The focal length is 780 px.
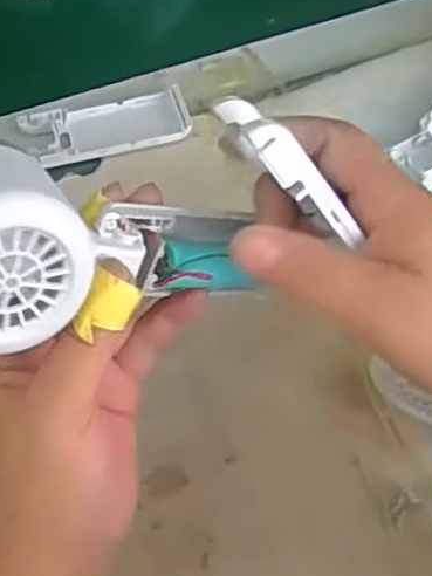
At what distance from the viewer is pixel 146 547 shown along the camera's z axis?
39.4cm

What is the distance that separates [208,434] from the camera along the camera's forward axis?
1.379ft

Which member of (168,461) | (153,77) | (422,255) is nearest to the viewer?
(422,255)

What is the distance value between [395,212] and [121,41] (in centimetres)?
35.4

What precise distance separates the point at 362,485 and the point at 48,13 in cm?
38.4

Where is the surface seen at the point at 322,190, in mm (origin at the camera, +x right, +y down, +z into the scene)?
(36, -34, 271)

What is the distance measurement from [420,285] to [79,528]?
142 mm

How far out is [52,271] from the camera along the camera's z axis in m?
0.243

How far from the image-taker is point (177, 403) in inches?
16.74

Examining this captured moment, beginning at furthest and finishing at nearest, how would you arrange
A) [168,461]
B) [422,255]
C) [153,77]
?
[153,77], [168,461], [422,255]

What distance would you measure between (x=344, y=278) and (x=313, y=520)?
19.3 centimetres

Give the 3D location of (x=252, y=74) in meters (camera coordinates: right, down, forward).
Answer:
(0.023, -0.144, 0.526)

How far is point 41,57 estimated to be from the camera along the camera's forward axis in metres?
0.564

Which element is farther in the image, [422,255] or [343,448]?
[343,448]

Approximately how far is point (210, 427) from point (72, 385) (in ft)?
0.571

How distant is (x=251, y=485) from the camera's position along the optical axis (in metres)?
0.415

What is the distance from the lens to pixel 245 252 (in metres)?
0.269

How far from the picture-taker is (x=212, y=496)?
16.11 inches

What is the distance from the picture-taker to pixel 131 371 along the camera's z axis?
12.63 inches

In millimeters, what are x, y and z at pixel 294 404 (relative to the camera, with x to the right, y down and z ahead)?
(42, 63, 433)

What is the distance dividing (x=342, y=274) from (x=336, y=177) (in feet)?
0.144

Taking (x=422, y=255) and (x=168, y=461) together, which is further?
(x=168, y=461)
